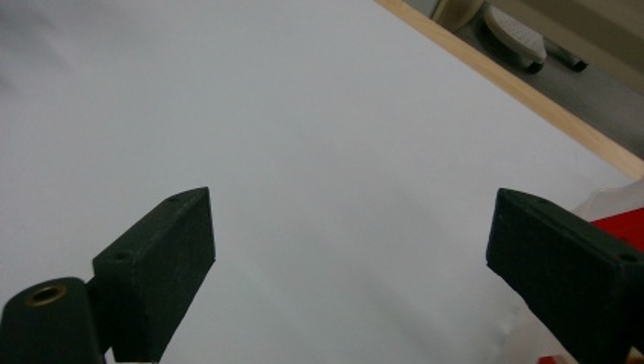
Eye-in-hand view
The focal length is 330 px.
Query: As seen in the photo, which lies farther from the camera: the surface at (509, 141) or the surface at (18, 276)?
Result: Probably the surface at (509, 141).
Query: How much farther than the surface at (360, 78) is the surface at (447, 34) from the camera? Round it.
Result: The surface at (447, 34) is farther by 13cm.
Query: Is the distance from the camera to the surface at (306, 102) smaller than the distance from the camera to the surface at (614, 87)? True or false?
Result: true
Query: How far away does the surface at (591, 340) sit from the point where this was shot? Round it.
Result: Close to 7cm.
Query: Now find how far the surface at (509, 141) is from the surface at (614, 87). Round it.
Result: My estimate is 198cm.
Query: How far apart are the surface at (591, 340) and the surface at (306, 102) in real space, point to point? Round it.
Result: Roughly 27cm.
